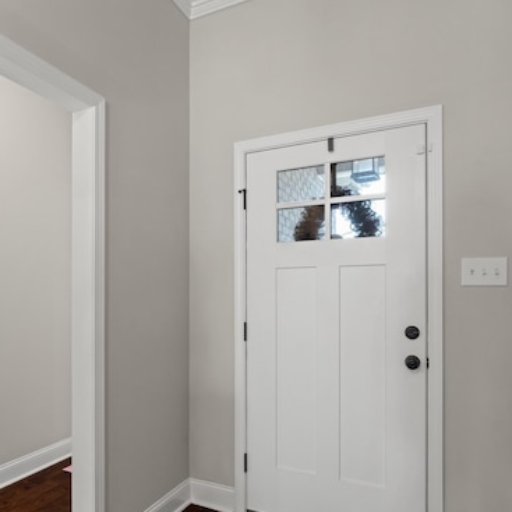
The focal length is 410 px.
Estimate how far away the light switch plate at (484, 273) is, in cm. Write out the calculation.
Opposite edges: (460, 271), (507, 271)
Physical size ≈ 20.9 cm
Size in pixels = 507 - 460 = 47 px
Depth = focal length * physical size / size in pixels = 410 * 20.9 / 47 = 182.3 cm
